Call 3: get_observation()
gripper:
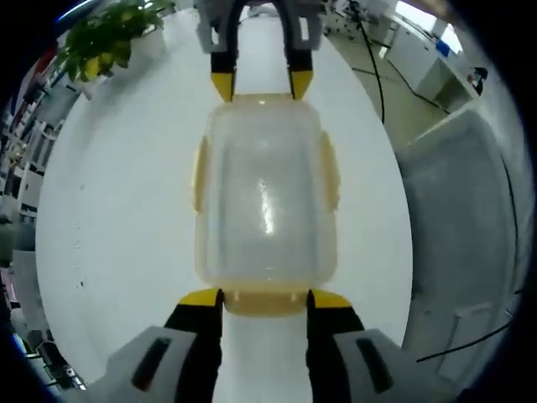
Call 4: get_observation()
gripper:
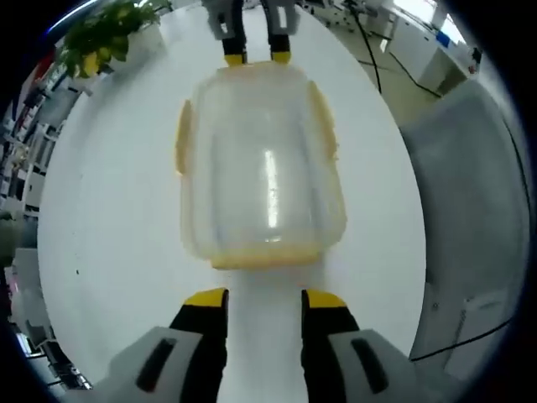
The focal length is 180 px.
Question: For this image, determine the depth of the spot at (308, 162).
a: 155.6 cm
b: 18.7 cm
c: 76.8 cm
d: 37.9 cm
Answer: b

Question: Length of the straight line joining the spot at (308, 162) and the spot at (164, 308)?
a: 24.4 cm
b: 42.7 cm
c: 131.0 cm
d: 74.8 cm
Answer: a

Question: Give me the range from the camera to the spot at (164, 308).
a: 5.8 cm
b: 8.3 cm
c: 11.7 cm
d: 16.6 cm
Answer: d

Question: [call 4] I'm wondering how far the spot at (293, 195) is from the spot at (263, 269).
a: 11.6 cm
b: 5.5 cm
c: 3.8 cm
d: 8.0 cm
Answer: d

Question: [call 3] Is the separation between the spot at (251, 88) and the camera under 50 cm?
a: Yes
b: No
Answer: a

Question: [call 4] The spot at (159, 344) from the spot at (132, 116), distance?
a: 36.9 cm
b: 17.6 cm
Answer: a

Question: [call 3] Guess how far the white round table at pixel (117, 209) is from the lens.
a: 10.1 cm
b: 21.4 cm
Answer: b

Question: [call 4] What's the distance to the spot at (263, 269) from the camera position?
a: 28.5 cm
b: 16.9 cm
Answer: b

